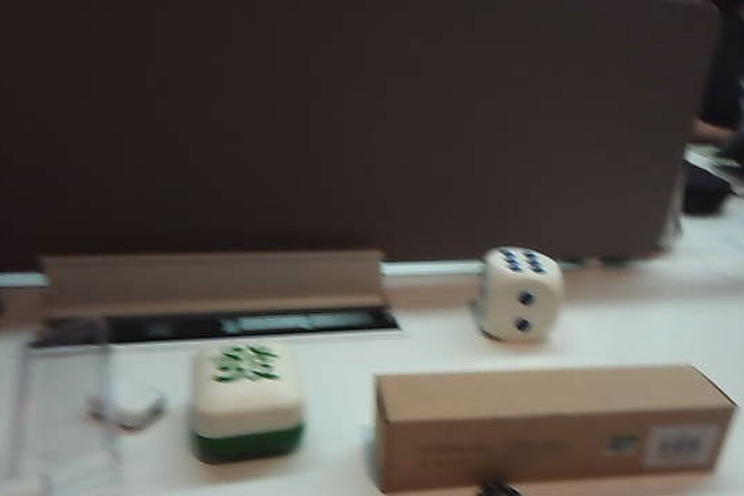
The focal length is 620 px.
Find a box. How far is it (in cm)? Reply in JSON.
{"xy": [450, 429], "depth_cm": 46.6}
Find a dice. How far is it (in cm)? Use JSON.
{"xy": [520, 298], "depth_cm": 67.2}
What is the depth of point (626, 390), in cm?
51.4
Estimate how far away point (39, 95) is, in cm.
60.0
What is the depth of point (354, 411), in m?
0.569
